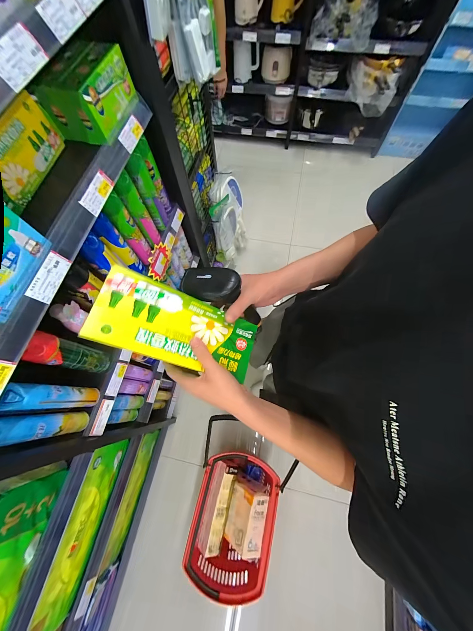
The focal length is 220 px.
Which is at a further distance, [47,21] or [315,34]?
[315,34]

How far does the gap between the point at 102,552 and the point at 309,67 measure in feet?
9.757

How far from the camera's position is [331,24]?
1.372m

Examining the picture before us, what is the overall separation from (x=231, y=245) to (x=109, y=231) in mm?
869

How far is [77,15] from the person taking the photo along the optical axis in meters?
0.373

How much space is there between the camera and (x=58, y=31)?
1.152 ft

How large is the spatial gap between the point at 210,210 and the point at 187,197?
0.219m

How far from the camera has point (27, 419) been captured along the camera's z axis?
472 mm

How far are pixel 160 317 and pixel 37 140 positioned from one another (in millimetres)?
495

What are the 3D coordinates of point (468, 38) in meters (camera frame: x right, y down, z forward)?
(1.439, -1.711, 1.384)

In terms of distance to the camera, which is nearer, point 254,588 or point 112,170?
point 112,170

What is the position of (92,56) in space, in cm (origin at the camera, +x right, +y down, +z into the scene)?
(-30.4, -54.7, 47.3)

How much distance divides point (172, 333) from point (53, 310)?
1.218 feet

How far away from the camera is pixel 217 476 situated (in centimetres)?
99.8

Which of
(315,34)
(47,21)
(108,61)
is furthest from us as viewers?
(315,34)

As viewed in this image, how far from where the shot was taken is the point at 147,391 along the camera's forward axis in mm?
954

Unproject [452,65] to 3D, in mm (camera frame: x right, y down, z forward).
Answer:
(1431, -1656, 1482)

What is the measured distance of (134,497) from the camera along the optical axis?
104.0 cm

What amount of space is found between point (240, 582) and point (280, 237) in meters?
1.931

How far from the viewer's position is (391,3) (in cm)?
132.5

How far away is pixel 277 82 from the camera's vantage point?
5.754 feet

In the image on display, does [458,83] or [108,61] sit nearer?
[108,61]

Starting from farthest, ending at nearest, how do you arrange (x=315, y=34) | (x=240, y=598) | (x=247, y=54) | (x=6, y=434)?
(x=247, y=54) → (x=315, y=34) → (x=240, y=598) → (x=6, y=434)
